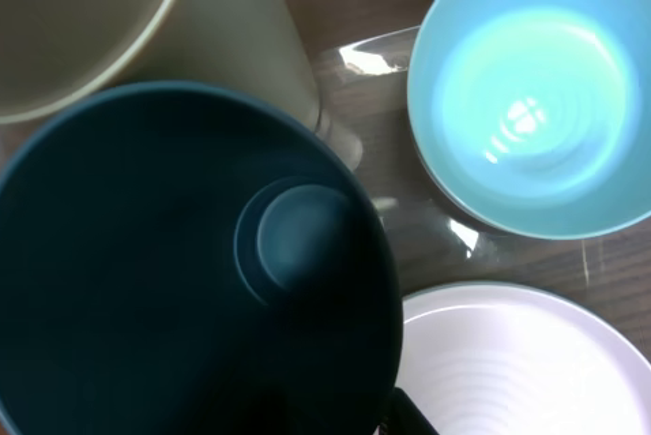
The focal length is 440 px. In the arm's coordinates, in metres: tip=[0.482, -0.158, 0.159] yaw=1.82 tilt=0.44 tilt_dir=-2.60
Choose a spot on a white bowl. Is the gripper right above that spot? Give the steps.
White bowl: pixel (552, 396)
Spot straight below the gripper: (370, 294)
Error right in the image ≈ 0.096 m
Error up in the image ≈ -0.047 m
Image right, in the arm's axes = (cos(yaw), sin(yaw)) = (cos(1.82), sin(1.82)) = (-0.247, 0.969)
Image up, in the arm's axes = (-sin(yaw), cos(yaw)) = (-0.969, -0.247)
Move = error right × image right + error up × image up = 0.096 × (-0.247, 0.969) + (-0.047) × (-0.969, -0.247) = (0.022, 0.105) m
Goal = tip + move = (0.482, -0.158) + (0.022, 0.105) = (0.504, -0.053) m
Length of the move = √(0.022² + 0.105²) = 0.107 m
Lined up (within 0.02 m)? 0.107 ≥ 0.02, so no
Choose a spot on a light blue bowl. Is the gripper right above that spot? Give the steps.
Light blue bowl: pixel (574, 111)
Spot straight below the gripper: (370, 294)
Error right in the image ≈ 0.098 m
Error up in the image ≈ 0.096 m
Image right, in the arm's axes = (cos(yaw), sin(yaw)) = (cos(1.82), sin(1.82)) = (-0.247, 0.969)
Image up, in the arm's axes = (-sin(yaw), cos(yaw)) = (-0.969, -0.247)
Move = error right × image right + error up × image up = 0.098 × (-0.247, 0.969) + 0.096 × (-0.969, -0.247) = (-0.117, 0.071) m
Goal = tip + move = (0.482, -0.158) + (-0.117, 0.071) = (0.365, -0.087) m
Length of the move = √((-0.117)² + 0.071²) = 0.137 m
Lined up (within 0.02 m)? 0.137 ≥ 0.02, so no
